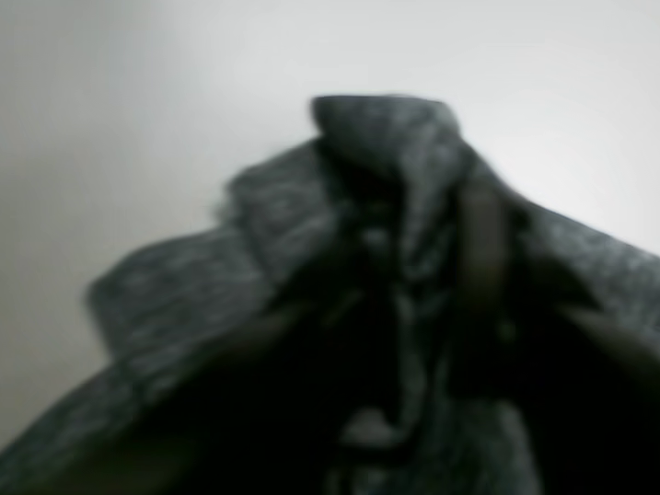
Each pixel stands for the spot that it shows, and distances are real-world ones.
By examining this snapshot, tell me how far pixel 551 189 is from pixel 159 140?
0.100 metres

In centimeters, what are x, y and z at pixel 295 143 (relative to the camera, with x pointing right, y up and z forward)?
(-0.8, 2.7, 13.2)

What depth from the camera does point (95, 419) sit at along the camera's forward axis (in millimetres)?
112

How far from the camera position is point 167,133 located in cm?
13.5

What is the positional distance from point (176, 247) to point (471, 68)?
90mm

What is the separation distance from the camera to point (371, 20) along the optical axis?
5.62 inches

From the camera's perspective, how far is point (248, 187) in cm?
12.6

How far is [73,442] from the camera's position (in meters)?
0.111

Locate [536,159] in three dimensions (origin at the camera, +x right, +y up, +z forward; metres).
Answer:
(0.056, 0.024, 0.128)

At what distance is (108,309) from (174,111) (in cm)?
5.1

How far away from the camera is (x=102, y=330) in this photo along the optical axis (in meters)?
0.119

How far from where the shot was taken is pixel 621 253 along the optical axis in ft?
0.371

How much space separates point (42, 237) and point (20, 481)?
0.168 ft

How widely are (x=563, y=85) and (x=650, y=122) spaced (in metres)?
0.028

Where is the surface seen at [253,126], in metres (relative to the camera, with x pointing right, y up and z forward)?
(-0.018, 0.031, 0.135)

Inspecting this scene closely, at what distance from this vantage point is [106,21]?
145 millimetres

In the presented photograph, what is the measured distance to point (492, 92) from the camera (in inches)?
5.28

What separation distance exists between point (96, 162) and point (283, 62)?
52 mm
